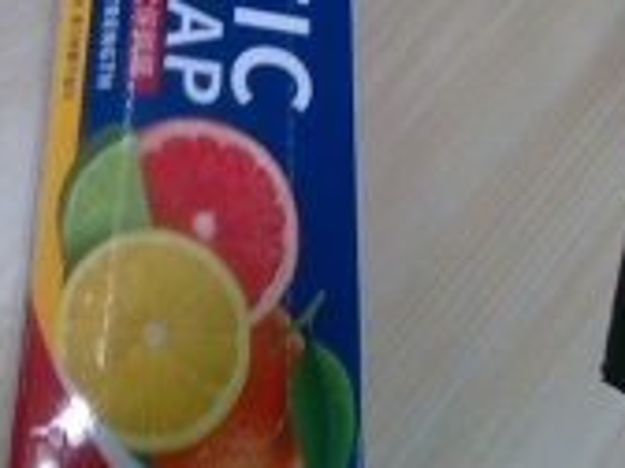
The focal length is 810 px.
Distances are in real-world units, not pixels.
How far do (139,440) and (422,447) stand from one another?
89 millimetres

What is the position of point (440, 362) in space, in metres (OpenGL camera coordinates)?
(0.027, -0.028, -0.192)

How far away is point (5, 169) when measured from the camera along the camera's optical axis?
0.167m

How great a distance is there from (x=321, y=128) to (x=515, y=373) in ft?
0.298

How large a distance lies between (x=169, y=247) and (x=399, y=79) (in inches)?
4.22

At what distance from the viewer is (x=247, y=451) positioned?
4.60 inches

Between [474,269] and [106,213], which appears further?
[474,269]

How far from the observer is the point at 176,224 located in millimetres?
121

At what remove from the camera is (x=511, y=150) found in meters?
0.215

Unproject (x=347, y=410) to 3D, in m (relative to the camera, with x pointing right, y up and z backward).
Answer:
(0.004, -0.026, -0.124)

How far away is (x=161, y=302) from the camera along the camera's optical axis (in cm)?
11.8

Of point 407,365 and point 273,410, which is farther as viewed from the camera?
point 407,365

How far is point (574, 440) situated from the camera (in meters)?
0.199

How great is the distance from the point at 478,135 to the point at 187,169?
0.353ft

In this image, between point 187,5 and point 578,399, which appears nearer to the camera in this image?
point 187,5

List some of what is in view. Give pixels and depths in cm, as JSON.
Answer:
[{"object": "box", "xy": [210, 98], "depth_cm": 12.9}]

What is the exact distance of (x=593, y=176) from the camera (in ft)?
0.728

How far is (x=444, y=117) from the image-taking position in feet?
0.691
